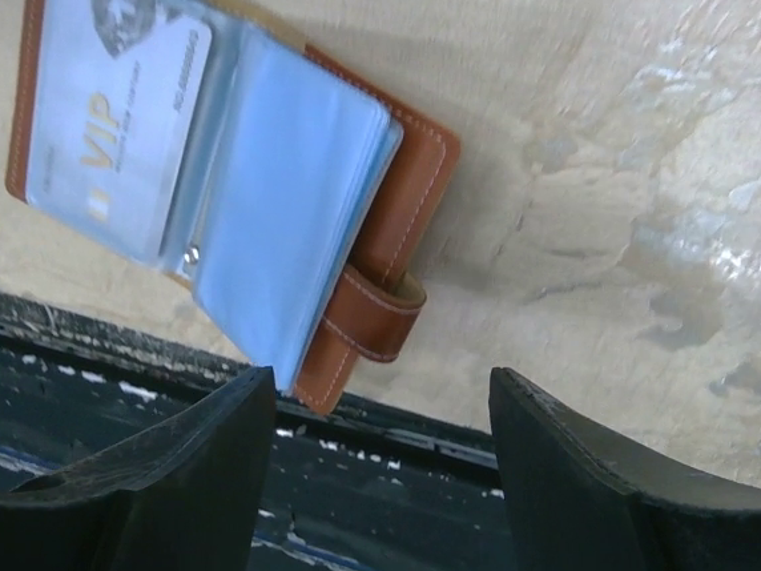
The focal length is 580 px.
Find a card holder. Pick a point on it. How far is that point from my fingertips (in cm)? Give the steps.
Where the fingertips would meet: pixel (379, 387), depth: about 14.8 cm
Card holder: pixel (366, 309), depth: about 16.2 cm
Ahead = object depth - fingertip depth = 16.2 - 14.8 = 1.4 cm
Right of the fingertips: about -0.4 cm
Down from the fingertips: about -1.9 cm
Total distance = sqrt(ahead^2 + right^2 + down^2) = sqrt(1.4^2 + (-0.4)^2 + (-1.9)^2) = 2.4 cm
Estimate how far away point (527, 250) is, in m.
0.18
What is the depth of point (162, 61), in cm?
17.7
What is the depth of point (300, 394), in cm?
19.8
